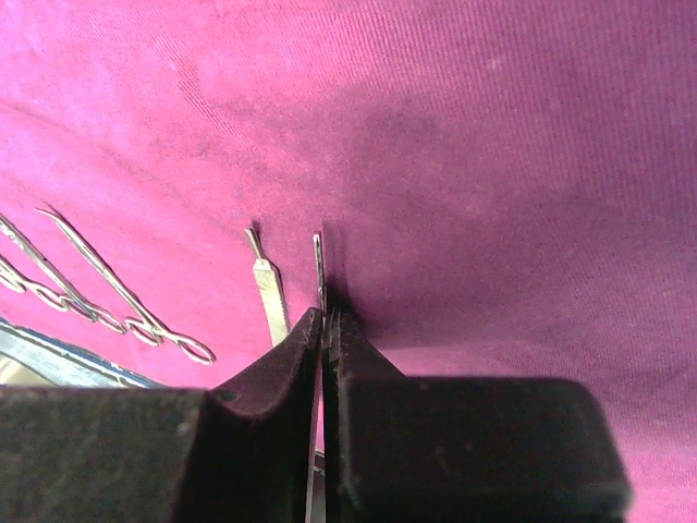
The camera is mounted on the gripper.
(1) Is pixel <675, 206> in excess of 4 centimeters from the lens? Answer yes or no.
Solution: Yes.
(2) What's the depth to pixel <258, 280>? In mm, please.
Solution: Around 150 millimeters.
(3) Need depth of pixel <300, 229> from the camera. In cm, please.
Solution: Around 11.8 centimeters.
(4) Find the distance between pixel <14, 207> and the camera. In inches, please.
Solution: Around 7.7 inches.
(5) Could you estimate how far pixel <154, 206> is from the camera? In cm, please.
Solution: Around 14.1 centimeters.
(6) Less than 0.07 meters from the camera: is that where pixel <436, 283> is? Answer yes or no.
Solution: No.
